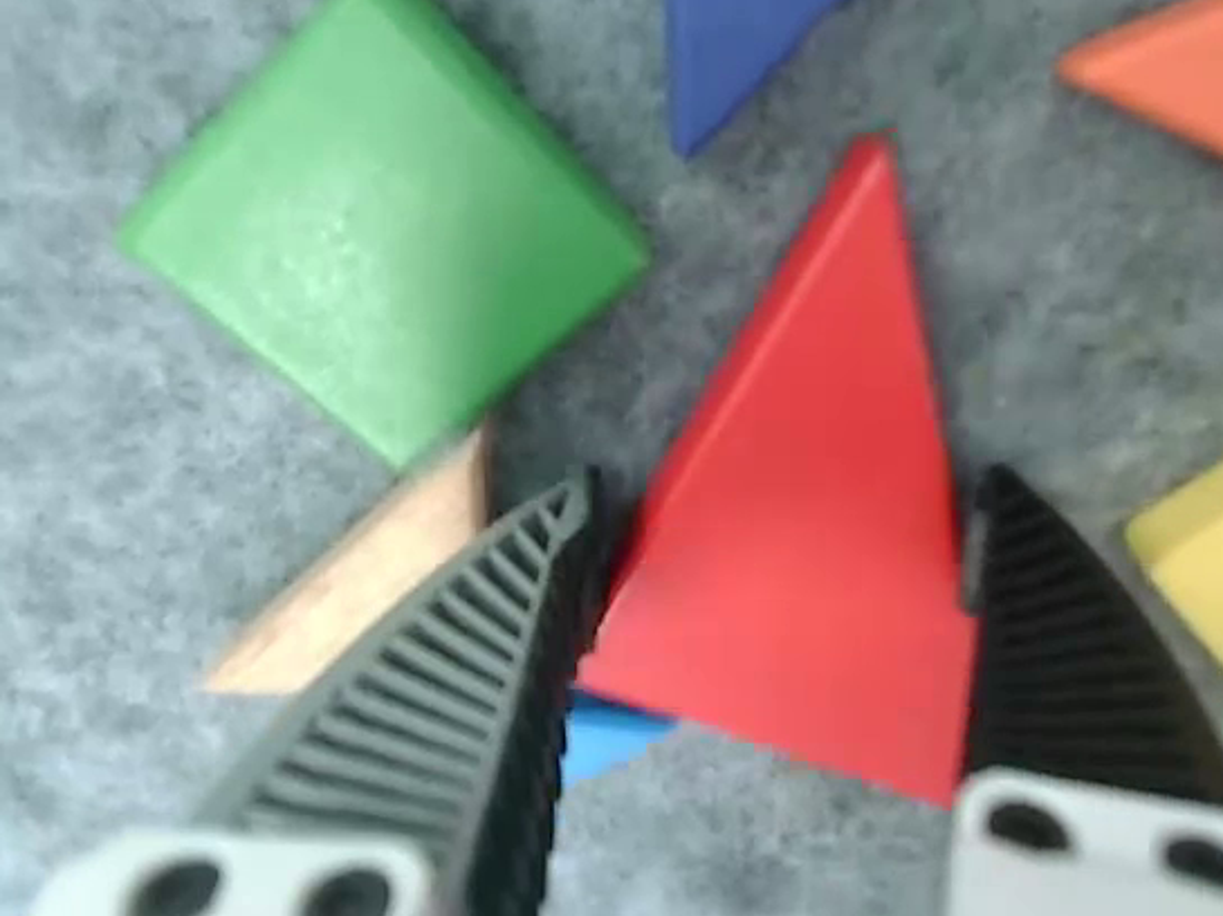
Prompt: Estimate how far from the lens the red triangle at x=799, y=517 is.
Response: Around 10.9 cm

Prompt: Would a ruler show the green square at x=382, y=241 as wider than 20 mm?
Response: Yes

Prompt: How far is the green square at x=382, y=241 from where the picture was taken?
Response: Around 9.3 cm

